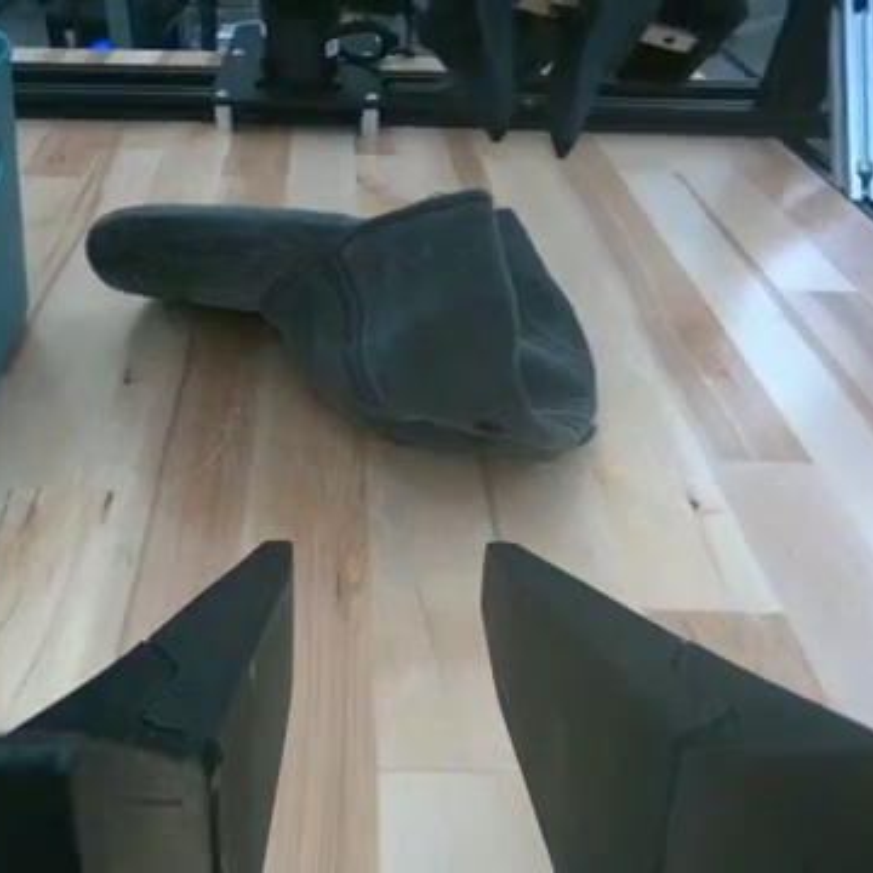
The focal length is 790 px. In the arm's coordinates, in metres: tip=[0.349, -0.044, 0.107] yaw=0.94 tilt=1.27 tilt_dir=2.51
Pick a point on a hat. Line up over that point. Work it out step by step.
Hat: pixel (369, 301)
Spot straight below the gripper: below the picture
Offset right in the picture ≈ 0.005 m
Offset up in the picture ≈ 0.163 m
Picture right, in the arm's axes = (cos(yaw), sin(yaw)) = (cos(0.94), sin(0.94)) = (0.590, 0.808)
Picture up, in the arm's axes = (-sin(yaw), cos(yaw)) = (-0.808, 0.590)
Move = offset right × picture right + offset up × picture up = 0.005 × (0.590, 0.808) + 0.163 × (-0.808, 0.590) = (-0.129, 0.100) m
Target = tip + move = (0.349, -0.044) + (-0.129, 0.100) = (0.220, 0.056) m
Length of the move = √((-0.129)² + 0.100²) = 0.163 m
Already lined up (within 0.02 m)? 0.163 ≥ 0.02, so no
